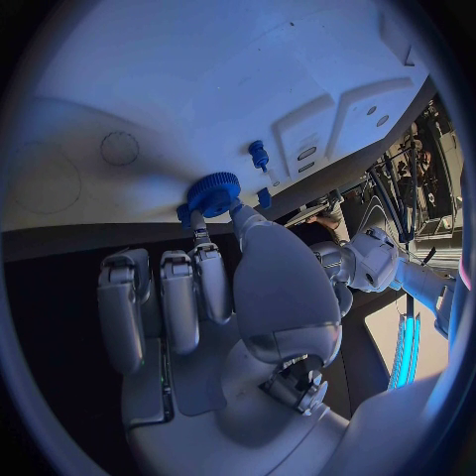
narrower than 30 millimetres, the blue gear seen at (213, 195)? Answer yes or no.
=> No
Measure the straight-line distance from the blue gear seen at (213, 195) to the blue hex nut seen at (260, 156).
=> 55 millimetres
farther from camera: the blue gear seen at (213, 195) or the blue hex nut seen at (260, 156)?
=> The blue gear
